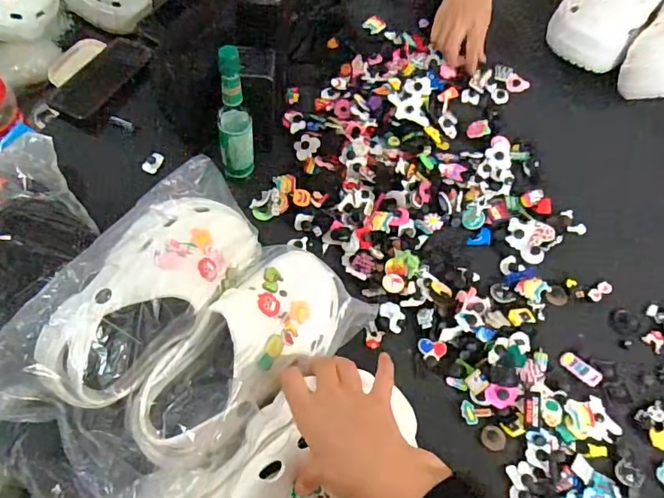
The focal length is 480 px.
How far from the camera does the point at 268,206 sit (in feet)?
1.966

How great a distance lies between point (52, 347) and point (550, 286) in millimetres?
533

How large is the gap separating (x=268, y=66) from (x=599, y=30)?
0.438 m

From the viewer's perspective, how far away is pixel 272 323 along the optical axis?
17.39 inches

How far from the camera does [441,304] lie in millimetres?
552

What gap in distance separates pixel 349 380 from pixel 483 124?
1.431 feet

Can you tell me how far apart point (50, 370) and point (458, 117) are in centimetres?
58.2

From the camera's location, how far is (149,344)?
0.395 metres

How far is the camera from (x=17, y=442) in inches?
15.96

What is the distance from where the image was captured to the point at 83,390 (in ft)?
1.243

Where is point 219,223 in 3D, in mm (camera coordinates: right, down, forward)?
(-117, -25, 484)

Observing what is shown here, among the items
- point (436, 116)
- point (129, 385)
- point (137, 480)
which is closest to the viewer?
point (137, 480)

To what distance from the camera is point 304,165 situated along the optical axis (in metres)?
0.635

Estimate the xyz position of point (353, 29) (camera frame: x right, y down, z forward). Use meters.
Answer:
(0.024, -0.323, 0.749)

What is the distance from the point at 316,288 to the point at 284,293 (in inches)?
1.43

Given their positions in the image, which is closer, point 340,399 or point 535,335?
point 340,399

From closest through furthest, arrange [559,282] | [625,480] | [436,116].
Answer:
[625,480]
[559,282]
[436,116]

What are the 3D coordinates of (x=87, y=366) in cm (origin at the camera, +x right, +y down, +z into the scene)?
(-20.7, 10.0, 37.7)

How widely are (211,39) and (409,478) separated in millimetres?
695

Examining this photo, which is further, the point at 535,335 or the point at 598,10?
the point at 598,10

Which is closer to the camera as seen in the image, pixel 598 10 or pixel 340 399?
pixel 340 399

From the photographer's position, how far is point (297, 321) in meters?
0.460

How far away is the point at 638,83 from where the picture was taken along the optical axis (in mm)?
690
